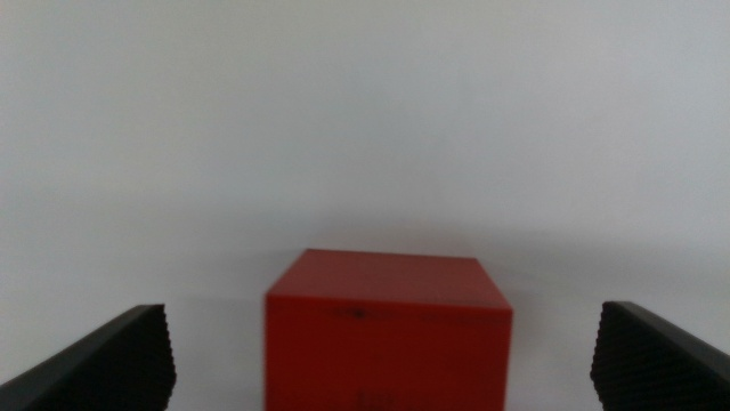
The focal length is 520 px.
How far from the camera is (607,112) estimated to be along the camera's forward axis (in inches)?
5.81

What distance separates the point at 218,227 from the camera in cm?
15.5

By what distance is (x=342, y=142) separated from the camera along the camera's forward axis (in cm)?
15.1

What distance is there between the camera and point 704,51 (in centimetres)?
14.6

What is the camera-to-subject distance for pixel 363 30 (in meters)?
0.148

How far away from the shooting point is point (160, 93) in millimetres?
151

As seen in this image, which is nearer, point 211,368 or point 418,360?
point 418,360

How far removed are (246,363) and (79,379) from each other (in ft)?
0.252

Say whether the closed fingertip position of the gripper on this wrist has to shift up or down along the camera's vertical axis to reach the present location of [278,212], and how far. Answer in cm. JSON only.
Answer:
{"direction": "up", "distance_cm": 2.9}

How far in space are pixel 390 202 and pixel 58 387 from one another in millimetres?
95

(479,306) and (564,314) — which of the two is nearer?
(479,306)

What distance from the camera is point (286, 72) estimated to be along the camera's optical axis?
149 mm

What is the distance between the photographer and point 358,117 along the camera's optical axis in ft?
0.492

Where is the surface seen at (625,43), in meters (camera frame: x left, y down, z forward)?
(-0.073, -0.045, 0.146)

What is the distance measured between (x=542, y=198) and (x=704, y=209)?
0.046 meters

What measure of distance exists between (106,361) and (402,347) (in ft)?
0.185

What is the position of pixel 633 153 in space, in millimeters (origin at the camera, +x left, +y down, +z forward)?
(-77, -15, 149)

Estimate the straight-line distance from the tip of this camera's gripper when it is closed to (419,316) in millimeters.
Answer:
14

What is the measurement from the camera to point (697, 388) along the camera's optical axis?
8.5 centimetres

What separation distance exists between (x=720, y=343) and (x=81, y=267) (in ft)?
0.634

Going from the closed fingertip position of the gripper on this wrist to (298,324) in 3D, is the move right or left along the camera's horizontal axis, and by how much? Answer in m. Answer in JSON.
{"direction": "left", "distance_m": 0.021}

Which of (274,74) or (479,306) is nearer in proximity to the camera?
(479,306)

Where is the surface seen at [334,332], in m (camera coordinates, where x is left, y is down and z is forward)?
(0.006, 0.027, 0.109)

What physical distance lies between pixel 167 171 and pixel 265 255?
3.8cm

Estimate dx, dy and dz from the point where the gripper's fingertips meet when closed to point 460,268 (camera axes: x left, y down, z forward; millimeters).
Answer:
(-20, -14, 24)
